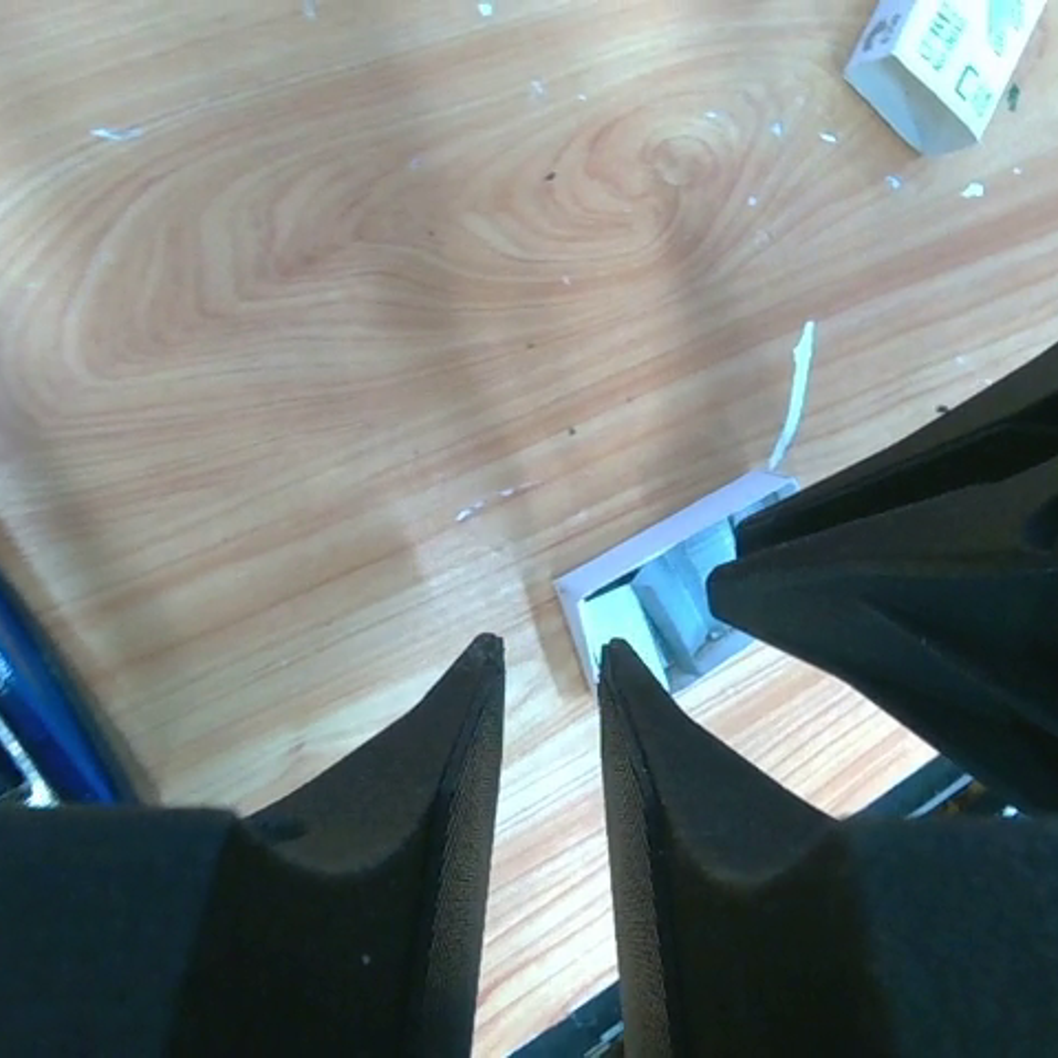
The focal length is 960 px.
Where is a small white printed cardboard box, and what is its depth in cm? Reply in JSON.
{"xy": [629, 596], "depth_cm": 19.2}
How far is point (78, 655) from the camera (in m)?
0.159
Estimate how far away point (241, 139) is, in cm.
15.7
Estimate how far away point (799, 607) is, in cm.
15.4
